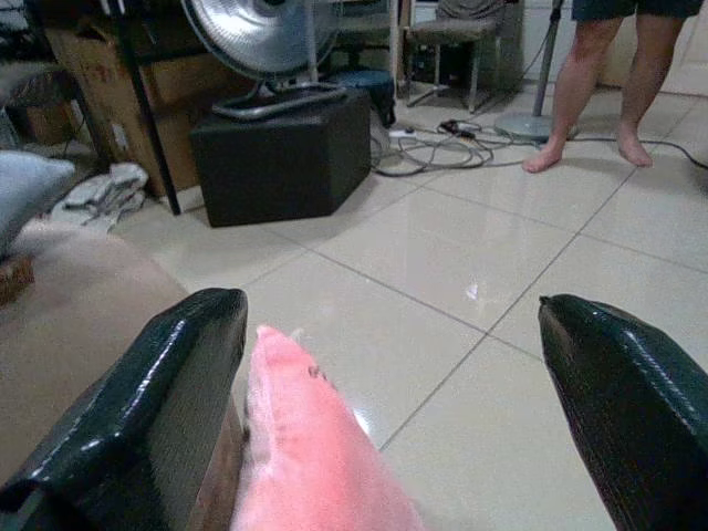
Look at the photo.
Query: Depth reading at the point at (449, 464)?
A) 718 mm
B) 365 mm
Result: A
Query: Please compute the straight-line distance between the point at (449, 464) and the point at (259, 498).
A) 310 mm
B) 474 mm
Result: B
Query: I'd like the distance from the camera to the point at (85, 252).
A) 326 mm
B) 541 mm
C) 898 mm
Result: B
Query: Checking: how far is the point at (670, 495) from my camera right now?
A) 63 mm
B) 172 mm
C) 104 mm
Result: A
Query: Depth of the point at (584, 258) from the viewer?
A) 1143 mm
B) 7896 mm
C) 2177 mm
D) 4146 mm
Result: A
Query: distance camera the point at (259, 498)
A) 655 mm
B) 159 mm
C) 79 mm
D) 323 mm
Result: D
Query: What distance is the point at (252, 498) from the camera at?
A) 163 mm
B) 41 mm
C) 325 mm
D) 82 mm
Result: C
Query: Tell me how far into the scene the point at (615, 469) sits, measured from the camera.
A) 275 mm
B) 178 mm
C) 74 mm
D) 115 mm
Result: C
